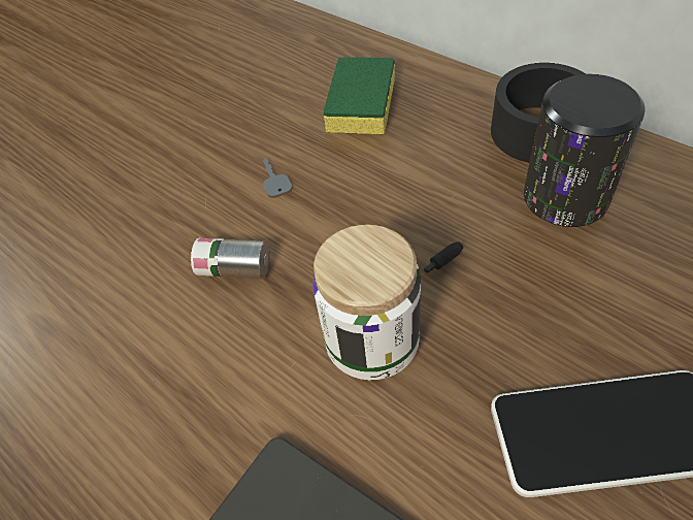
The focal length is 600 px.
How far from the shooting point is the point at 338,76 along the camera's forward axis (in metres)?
0.652

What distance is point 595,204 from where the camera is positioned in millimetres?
511

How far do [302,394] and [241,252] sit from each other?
0.431ft

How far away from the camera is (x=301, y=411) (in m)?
0.450

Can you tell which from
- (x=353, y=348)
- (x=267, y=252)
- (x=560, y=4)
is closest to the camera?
(x=353, y=348)

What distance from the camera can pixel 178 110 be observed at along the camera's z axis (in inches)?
27.00

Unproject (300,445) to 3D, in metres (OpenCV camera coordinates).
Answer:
(-0.033, 0.133, 0.434)

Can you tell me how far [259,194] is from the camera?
59.3 cm

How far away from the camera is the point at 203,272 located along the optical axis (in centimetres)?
51.8

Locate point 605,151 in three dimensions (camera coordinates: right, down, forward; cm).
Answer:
(19.5, -8.2, 46.2)

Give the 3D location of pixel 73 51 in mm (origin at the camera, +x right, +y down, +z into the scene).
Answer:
(-360, -276, 784)

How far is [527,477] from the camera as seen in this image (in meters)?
0.400

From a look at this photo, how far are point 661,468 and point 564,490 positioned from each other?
0.211ft

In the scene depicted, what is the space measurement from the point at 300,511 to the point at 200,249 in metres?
0.230

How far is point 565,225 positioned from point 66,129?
0.547 m

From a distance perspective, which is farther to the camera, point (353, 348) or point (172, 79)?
point (172, 79)

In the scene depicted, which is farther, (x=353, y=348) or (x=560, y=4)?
(x=560, y=4)

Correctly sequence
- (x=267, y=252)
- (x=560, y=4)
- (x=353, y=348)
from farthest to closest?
(x=560, y=4)
(x=267, y=252)
(x=353, y=348)

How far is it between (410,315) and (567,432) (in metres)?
0.134

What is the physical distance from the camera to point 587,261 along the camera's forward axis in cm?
51.2

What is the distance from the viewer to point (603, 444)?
410mm

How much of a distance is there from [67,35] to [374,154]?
49.5 cm
